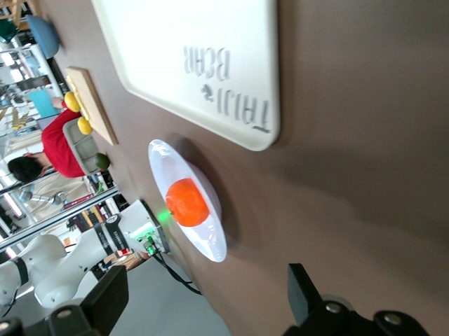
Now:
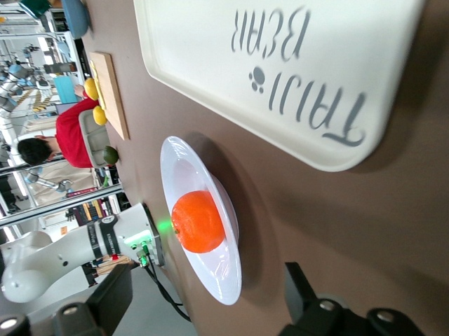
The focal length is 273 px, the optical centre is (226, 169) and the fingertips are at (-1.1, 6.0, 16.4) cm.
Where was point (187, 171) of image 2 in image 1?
[172, 165]
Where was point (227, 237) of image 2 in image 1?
[210, 210]
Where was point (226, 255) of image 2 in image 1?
[212, 225]
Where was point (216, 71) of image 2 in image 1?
[178, 86]
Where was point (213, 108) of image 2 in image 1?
[181, 114]
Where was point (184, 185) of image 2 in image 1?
[172, 176]
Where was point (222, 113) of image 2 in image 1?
[188, 118]
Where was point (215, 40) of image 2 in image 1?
[173, 65]
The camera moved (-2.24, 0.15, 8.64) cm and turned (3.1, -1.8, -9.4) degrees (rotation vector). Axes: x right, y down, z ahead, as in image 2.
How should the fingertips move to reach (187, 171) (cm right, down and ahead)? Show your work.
Match in image 1: (172, 165)
Lens distortion: small
Corrected for the turn = (172, 165) rotated by (-3.1, 1.8, 9.4) degrees = (181, 172)
Disparity in x = 181 − 187 = -6 px, too small to triangulate
Estimated depth ≈ 36.6 cm
Right of the camera = (x − centre x) × depth ÷ focal length = (187 − 226) × 36.6 ÷ 273 = -5.2 cm
Down from the camera = (y − centre y) × depth ÷ focal length = (171 − 169) × 36.6 ÷ 273 = 0.3 cm
Offset = (right, down, depth) − fingertips = (-5.2, 0.3, 36.6) − (-1.1, 6.0, 16.4) = (-4.1, -5.7, 20.2) cm
Would the fingertips close on that exact spot? no
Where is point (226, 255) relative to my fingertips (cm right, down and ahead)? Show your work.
Match in image 1: (212, 225)
Lens distortion: small
Corrected for the turn = (212, 225) rotated by (-3.1, 1.8, 9.4) degrees = (210, 238)
Disparity in y = 238 − 255 = -17 px
Pixels from centre = 238 − 169 = 69 px
Depth = (focal length × move down − pixels from centre × move ahead) ÷ disparity = (273 × 0.15 − 69 × 8.64) ÷ (-17) = (40.95 − 596.16) ÷ (-17) = -555.21 ÷ (-17) = 32.7 cm
Right of the camera = (x − centre x) × depth ÷ focal length = (226 − 226) × 32.7 ÷ 273 = 0.0 cm
Down from the camera = (y − centre y) × depth ÷ focal length = (255 − 169) × 32.7 ÷ 273 = 10.3 cm
Offset = (right, down, depth) − fingertips = (0.0, 10.3, 32.7) − (-1.1, 6.0, 16.4) = (1.1, 4.3, 16.3) cm
Would the fingertips close on that exact spot? no
